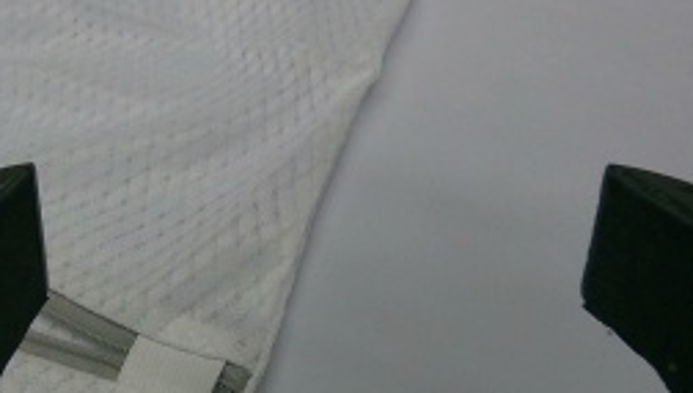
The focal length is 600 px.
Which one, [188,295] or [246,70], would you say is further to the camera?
[246,70]

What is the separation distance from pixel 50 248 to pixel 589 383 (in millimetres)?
146

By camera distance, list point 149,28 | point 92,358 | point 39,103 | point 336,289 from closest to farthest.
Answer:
point 92,358, point 336,289, point 39,103, point 149,28

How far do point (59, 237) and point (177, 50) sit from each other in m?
0.090

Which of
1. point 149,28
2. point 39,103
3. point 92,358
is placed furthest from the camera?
point 149,28

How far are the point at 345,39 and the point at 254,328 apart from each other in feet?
0.415

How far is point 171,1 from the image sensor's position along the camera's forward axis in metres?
0.238

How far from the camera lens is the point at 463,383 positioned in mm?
156

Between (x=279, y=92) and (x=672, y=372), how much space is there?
6.08 inches

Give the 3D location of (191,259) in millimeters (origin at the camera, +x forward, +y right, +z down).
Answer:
(166, -44, 18)

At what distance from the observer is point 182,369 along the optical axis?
5.66 inches

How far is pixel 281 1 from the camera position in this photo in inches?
9.66

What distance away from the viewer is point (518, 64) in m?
0.237

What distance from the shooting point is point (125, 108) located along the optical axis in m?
0.199

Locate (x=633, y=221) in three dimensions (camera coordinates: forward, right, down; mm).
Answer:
(90, 39, 3)

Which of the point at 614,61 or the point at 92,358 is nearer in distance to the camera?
the point at 92,358

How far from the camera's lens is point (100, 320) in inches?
5.92

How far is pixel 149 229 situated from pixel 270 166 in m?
0.044

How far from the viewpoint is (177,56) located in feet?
0.716

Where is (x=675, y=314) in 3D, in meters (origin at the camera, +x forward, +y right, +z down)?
(0.085, 0.042, 0.015)

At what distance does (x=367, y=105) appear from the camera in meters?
0.214

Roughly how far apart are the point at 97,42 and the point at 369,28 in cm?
10.9
